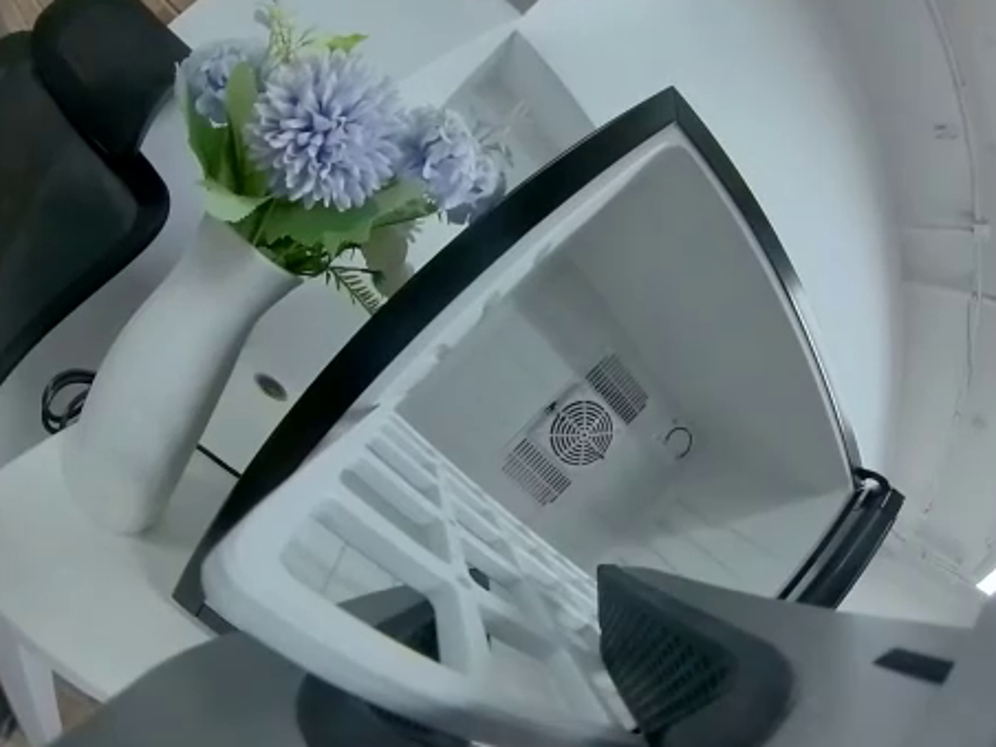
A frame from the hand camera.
<question>In this image, is the round fan grille narrower than 6 cm? Yes or no?</question>
<answer>No.</answer>
<question>Guess how far the round fan grille is from the lens. Round it.</question>
<answer>Around 39 cm.</answer>
